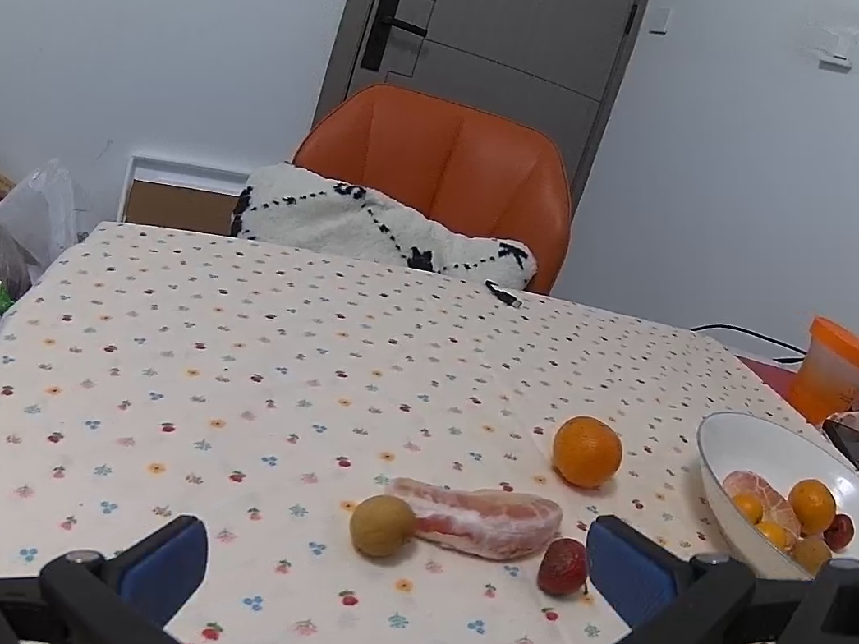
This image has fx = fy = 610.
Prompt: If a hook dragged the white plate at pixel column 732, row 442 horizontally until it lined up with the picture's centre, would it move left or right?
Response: Left

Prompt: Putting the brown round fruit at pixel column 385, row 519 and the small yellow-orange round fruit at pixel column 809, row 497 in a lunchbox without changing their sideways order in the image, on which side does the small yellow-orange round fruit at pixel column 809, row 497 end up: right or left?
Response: Right

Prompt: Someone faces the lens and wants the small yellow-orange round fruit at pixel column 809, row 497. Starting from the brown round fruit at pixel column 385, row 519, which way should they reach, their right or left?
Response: Left

